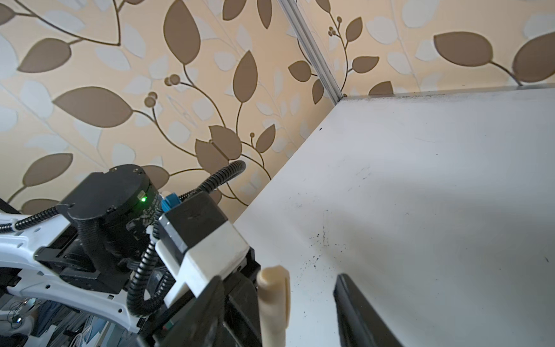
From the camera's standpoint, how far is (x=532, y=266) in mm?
249

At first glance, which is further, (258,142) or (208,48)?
(258,142)

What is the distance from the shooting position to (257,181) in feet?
2.644

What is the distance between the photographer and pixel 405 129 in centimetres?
50.7

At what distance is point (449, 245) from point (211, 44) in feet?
2.348

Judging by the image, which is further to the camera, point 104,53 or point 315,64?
point 315,64

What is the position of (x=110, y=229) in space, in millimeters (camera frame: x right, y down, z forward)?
(-131, 40, 170)

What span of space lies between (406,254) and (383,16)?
51.5 cm

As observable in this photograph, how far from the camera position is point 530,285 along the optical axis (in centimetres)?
24.1

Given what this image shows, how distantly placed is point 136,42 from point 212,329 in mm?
692

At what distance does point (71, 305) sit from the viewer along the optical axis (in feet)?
1.154

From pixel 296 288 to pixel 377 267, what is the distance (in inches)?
6.26

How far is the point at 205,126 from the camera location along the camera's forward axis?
67.7cm

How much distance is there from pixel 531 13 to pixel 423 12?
0.169 metres

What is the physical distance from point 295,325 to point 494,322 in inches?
10.49

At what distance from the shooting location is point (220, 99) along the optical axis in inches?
26.71

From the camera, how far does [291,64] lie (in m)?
0.756

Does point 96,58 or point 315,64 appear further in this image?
point 315,64

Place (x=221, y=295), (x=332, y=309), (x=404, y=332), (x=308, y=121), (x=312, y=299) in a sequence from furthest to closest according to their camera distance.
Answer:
(x=308, y=121) → (x=312, y=299) → (x=332, y=309) → (x=404, y=332) → (x=221, y=295)

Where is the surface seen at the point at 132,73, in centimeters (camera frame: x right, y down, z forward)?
(-38.5, -24.9, 56.4)

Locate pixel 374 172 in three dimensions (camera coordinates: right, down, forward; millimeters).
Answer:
(221, -3, 483)

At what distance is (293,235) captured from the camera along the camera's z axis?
0.512 meters

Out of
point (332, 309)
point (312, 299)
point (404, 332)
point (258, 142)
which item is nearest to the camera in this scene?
point (404, 332)
